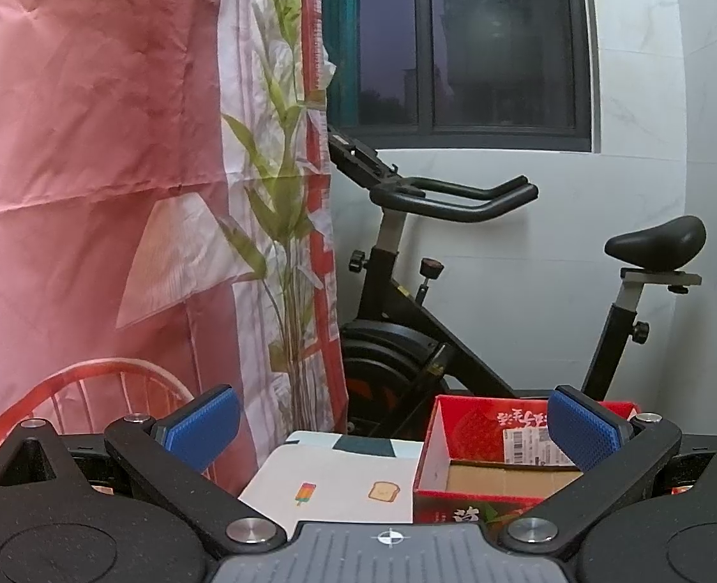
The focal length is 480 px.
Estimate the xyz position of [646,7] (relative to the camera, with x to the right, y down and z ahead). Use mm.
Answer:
(790, -790, 971)

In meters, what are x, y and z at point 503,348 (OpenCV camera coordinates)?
(0.424, 0.171, 1.350)

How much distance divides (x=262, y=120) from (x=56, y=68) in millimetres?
383

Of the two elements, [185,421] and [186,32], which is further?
[186,32]

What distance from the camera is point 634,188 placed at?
112.9cm

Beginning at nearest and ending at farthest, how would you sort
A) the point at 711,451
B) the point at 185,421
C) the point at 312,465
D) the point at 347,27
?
the point at 711,451
the point at 185,421
the point at 312,465
the point at 347,27

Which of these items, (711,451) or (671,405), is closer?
(711,451)

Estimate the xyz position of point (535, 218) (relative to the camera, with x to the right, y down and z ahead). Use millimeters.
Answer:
(487, -201, 1237)

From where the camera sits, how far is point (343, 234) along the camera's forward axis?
140.2 cm

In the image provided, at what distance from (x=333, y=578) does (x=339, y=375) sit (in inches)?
39.16

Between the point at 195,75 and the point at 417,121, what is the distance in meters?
1.00

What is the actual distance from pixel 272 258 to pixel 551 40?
3.630 feet

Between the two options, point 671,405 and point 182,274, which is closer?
point 182,274

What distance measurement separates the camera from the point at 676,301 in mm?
1162

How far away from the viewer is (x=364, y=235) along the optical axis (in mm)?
1384

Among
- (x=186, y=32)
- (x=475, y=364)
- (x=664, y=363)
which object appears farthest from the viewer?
(x=664, y=363)

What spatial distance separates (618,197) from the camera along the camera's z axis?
1151 mm

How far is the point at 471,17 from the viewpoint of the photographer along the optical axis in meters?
1.27

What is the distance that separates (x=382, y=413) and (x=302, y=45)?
867 millimetres

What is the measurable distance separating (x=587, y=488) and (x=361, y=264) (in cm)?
105.5

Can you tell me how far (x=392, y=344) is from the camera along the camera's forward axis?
3.687 ft

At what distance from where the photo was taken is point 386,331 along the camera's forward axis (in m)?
1.12

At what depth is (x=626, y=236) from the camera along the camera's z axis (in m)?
0.93
